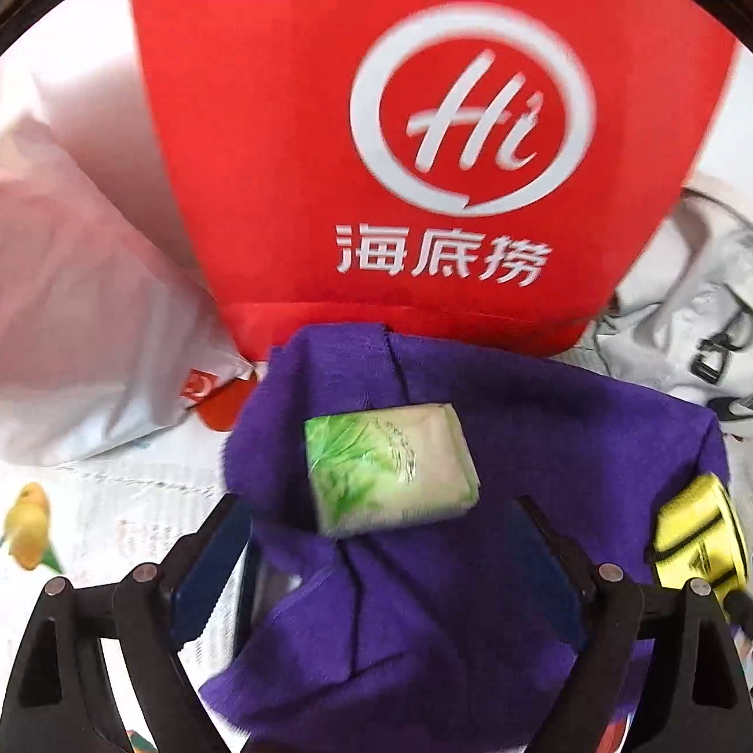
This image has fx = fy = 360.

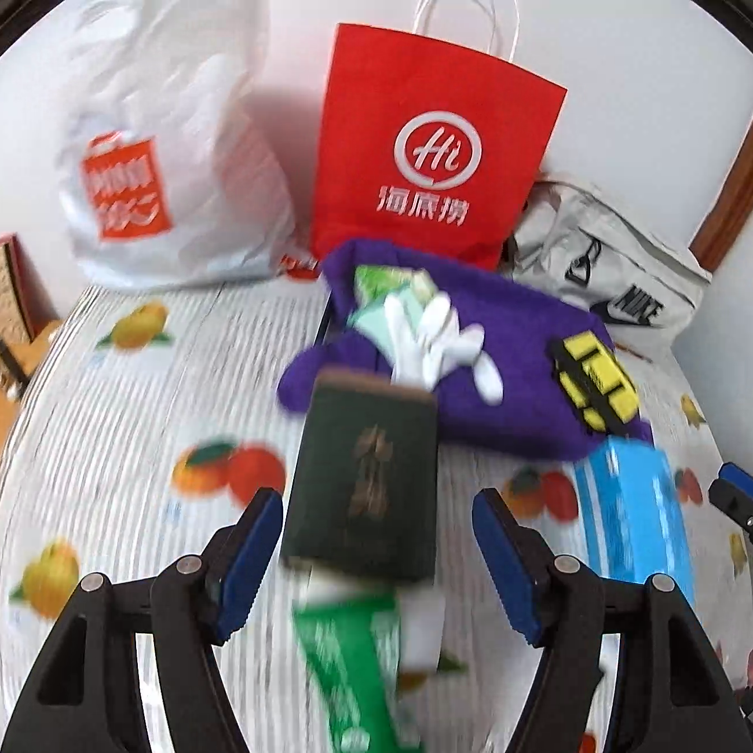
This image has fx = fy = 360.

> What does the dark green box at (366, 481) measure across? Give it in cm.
7.7 centimetres.
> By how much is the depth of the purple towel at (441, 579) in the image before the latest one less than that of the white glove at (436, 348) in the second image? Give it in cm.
12.6 centimetres.
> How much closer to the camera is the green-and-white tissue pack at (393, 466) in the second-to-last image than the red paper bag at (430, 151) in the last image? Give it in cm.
12.5 centimetres.
